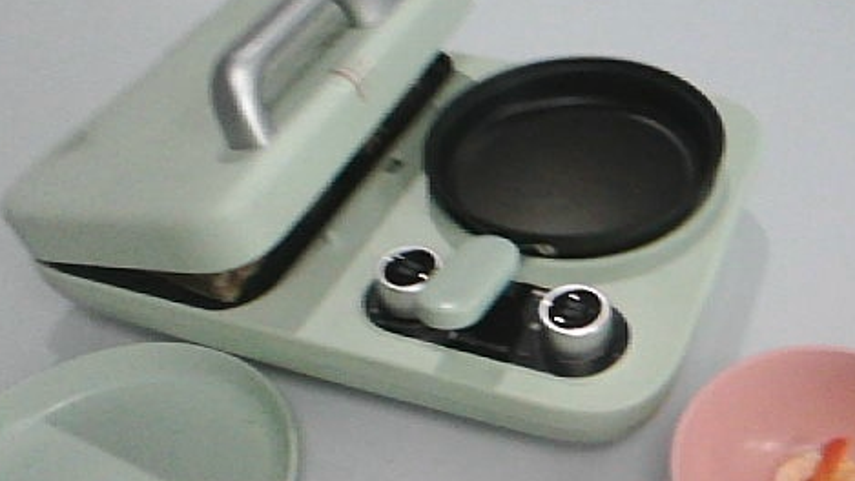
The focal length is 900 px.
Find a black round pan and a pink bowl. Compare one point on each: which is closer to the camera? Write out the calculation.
Black round pan: at (567, 155), depth ≈ 51.5 cm
Pink bowl: at (779, 401), depth ≈ 40.9 cm
Comparison: 40.9 < 51.5
Answer: pink bowl
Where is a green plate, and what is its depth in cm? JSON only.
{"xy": [119, 463], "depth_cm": 45.0}
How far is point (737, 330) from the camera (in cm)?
49.4
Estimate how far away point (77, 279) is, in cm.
46.6
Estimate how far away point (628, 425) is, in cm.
40.6
